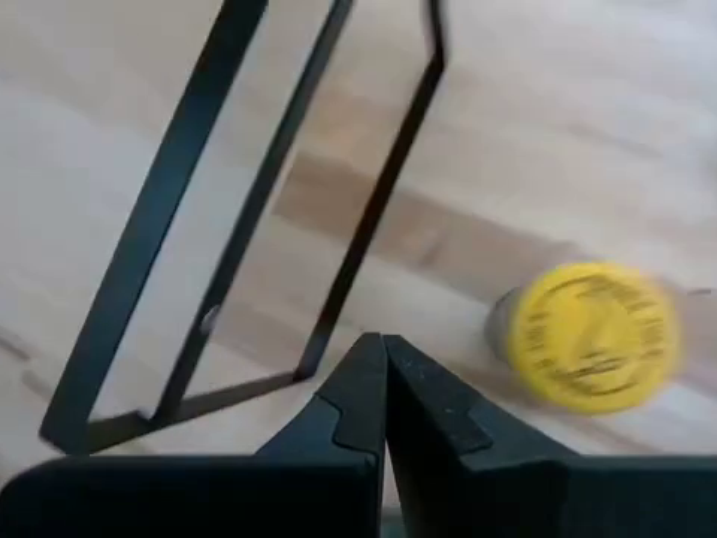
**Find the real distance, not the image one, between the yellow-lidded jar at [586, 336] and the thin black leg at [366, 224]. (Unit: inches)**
6.1 inches

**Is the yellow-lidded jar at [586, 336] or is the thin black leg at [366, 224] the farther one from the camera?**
the thin black leg

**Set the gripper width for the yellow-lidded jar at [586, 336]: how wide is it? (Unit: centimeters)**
5.3 centimeters

